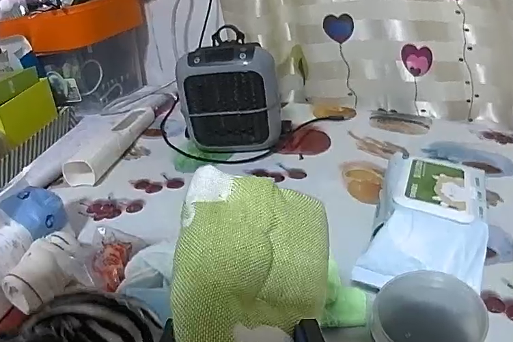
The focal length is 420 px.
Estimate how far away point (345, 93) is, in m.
0.618
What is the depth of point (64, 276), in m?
0.338
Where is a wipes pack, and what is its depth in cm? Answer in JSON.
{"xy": [434, 213], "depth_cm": 27.1}
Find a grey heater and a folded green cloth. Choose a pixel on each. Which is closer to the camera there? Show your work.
Grey heater: pixel (230, 96), depth ≈ 46.7 cm
Folded green cloth: pixel (246, 266), depth ≈ 12.0 cm
Depths: 12.0 < 46.7
Closer to the camera: folded green cloth
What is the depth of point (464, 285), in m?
0.225
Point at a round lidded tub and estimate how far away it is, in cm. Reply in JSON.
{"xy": [432, 322], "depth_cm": 21.1}
